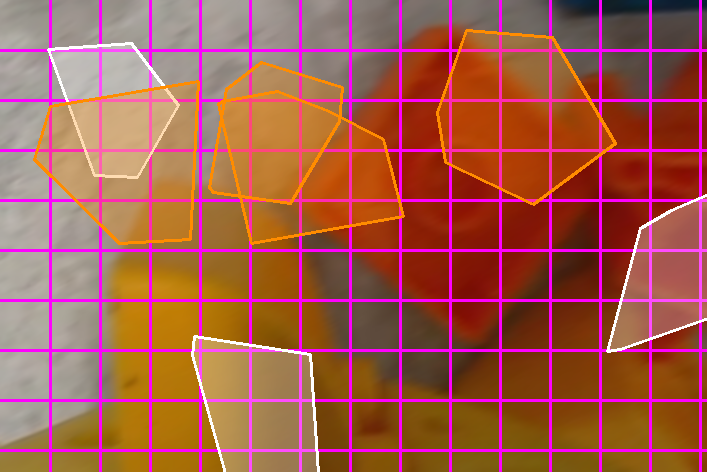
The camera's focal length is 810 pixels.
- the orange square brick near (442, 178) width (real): 3 cm
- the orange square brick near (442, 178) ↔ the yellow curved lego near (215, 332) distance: 6 cm
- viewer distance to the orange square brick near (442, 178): 11 cm
